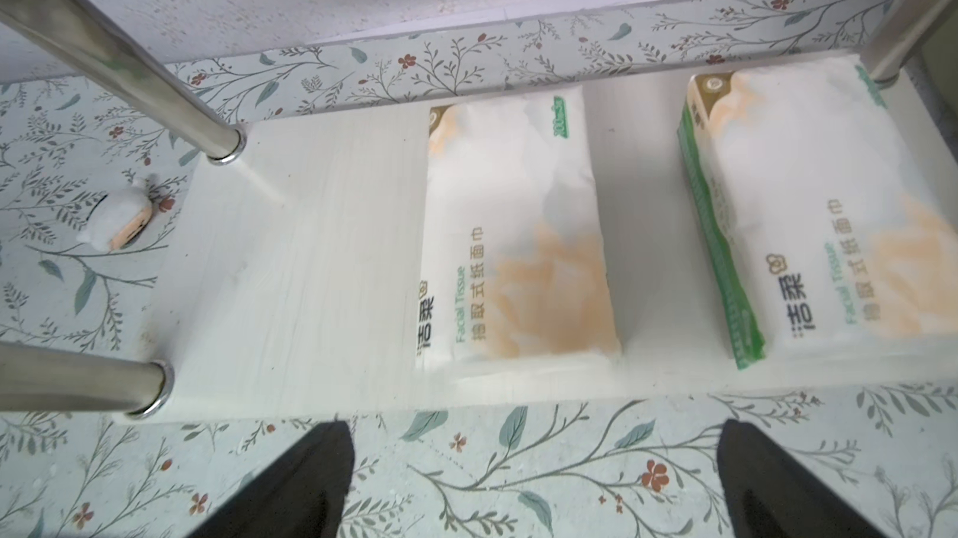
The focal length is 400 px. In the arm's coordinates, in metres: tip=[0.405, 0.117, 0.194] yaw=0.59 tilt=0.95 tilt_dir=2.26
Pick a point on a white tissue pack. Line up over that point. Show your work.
White tissue pack: at (844, 269)
Going straight down, the gripper lands at: (575, 446)
Gap right in the picture ≈ 0.116 m
Gap up in the picture ≈ 0.060 m
Picture right, in the arm's axes = (cos(yaw), sin(yaw)) = (cos(0.59), sin(0.59)) = (0.831, 0.556)
Picture up, in the arm's axes = (-sin(yaw), cos(yaw)) = (-0.556, 0.831)
Move = gap right · picture right + gap up · picture up = 0.116 · (0.831, 0.556) + 0.060 · (-0.556, 0.831) = (0.063, 0.114) m
New position = tip + move = (0.405, 0.117) + (0.063, 0.114) = (0.468, 0.231) m
Distance to move = √(0.063² + 0.114²) = 0.130 m
Lined up to begin with (within 0.02 m)? 0.130 ≥ 0.02, so no
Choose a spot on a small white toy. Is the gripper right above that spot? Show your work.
Small white toy: at (122, 212)
Going straight down, the gripper lands at: (575, 446)
Gap right in the picture ≈ -0.388 m
Gap up in the picture ≈ 0.167 m
Picture right, in the arm's axes = (cos(yaw), sin(yaw)) = (cos(0.59), sin(0.59)) = (0.831, 0.556)
Picture up, in the arm's axes = (-sin(yaw), cos(yaw)) = (-0.556, 0.831)
Move = gap right · picture right + gap up · picture up = -0.388 · (0.831, 0.556) + 0.167 · (-0.556, 0.831) = (-0.415, -0.077) m
New position = tip + move = (0.405, 0.117) + (-0.415, -0.077) = (-0.010, 0.040) m
Distance to move = √((-0.415)² + (-0.077)²) = 0.422 m
Lined up (within 0.02 m)? 0.422 ≥ 0.02, so no
